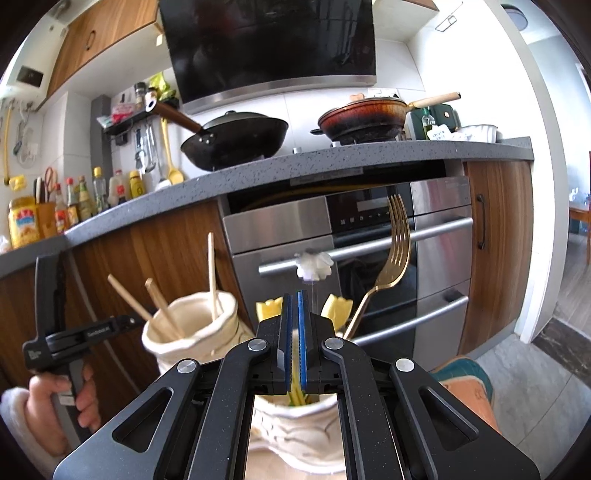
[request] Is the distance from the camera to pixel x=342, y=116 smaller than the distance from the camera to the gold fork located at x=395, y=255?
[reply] No
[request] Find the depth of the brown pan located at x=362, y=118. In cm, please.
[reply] 57.7 cm
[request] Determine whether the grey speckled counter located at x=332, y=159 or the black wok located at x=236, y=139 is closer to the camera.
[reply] The grey speckled counter
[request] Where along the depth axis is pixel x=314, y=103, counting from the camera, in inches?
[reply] 35.0 in
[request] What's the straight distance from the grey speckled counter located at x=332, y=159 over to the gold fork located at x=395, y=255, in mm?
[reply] 289 mm
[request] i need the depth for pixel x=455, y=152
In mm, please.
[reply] 395 mm
